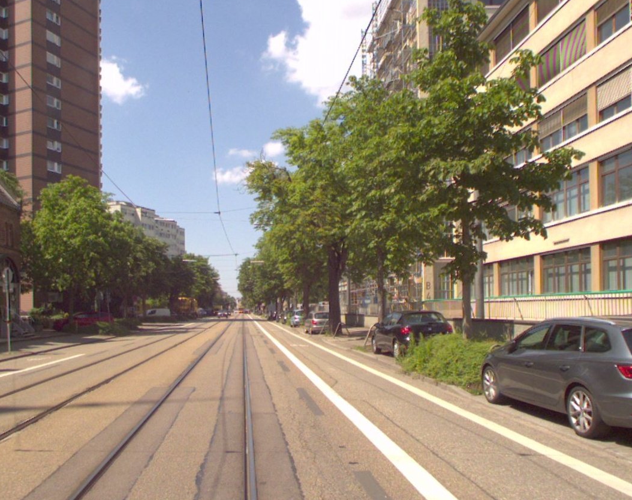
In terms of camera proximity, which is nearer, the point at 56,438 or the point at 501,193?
the point at 56,438

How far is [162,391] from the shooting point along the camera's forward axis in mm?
10391

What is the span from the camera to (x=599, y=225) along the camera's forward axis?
31832 millimetres

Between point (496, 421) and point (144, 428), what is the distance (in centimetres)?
482

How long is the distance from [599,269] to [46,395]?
29042 millimetres

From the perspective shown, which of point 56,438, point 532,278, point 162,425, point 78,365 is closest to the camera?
point 56,438

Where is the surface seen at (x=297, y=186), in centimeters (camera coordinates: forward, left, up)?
(3312, 133, 343)

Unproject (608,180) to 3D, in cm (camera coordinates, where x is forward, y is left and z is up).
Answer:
(3216, -1435, 325)

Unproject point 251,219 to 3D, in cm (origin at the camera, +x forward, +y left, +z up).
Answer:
(4438, 520, 222)

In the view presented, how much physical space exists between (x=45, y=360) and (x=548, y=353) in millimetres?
15552

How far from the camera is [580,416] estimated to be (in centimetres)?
737

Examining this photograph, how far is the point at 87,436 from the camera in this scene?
6.47 metres

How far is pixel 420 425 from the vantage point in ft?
25.1

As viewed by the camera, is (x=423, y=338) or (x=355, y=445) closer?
(x=355, y=445)

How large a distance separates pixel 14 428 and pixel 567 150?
41.2 ft

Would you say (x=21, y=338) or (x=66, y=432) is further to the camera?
(x=21, y=338)

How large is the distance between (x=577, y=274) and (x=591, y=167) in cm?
584

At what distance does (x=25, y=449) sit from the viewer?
5.80 metres

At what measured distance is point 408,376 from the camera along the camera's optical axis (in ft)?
46.0

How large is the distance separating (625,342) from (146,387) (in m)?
8.01

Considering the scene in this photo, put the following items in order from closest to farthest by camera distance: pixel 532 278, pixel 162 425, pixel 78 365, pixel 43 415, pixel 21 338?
pixel 162 425, pixel 43 415, pixel 78 365, pixel 21 338, pixel 532 278

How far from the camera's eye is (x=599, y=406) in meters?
7.08

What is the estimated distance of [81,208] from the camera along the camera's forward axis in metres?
36.8
